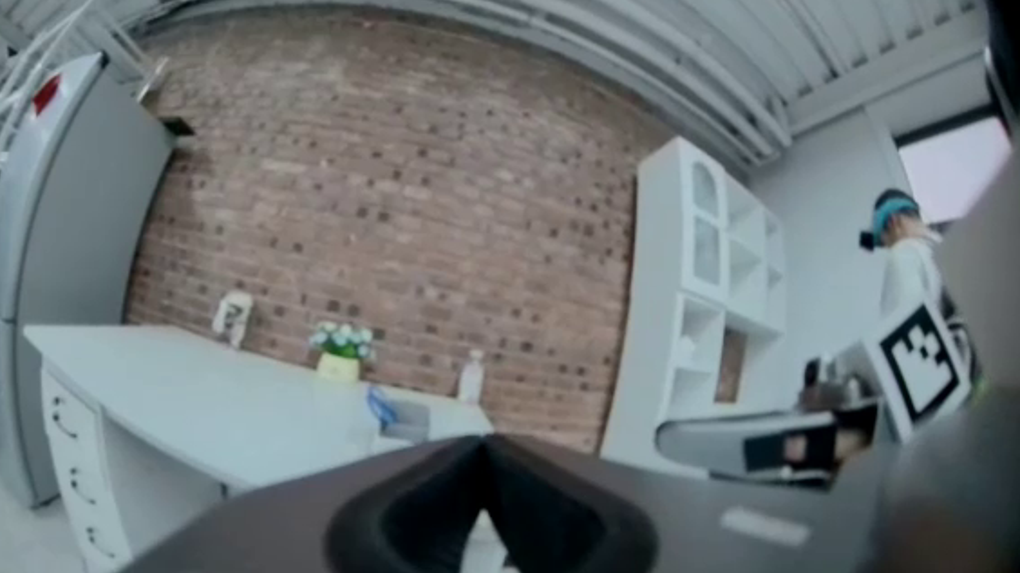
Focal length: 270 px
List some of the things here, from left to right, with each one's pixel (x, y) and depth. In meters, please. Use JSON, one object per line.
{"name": "potted flower plant", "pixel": [344, 347], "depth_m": 0.749}
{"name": "blue object", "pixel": [377, 400], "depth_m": 0.435}
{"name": "white plastic bottle", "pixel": [472, 375], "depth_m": 0.849}
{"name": "white shelf cabinet", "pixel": [708, 259], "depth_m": 0.882}

